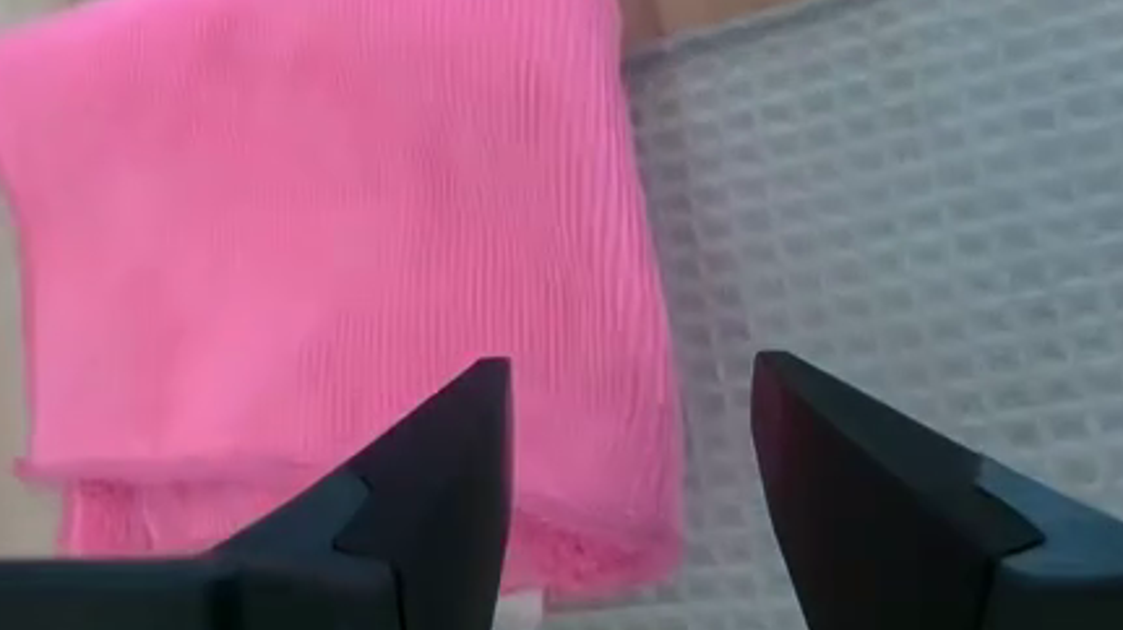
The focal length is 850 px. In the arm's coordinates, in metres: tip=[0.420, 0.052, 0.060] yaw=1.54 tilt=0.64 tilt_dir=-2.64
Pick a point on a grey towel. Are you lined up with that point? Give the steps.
Grey towel: pixel (1064, 214)
Spot straight below the gripper: (714, 399)
Offset right in the picture ≈ 0.063 m
Offset up in the picture ≈ 0.032 m
Picture right, in the arm's axes = (cos(yaw), sin(yaw)) = (cos(1.54), sin(1.54)) = (0.031, 1.000)
Picture up, in the arm's axes = (-sin(yaw), cos(yaw)) = (-1.000, 0.031)
Move = offset right · picture right + offset up · picture up = 0.063 · (0.031, 1.000) + 0.032 · (-1.000, 0.031) = (-0.030, 0.064) m
New position = tip + move = (0.420, 0.052) + (-0.030, 0.064) = (0.390, 0.116) m
Distance to move = √((-0.030)² + 0.064²) = 0.071 m
Lined up (within 0.02 m)? 0.071 ≥ 0.02, so no
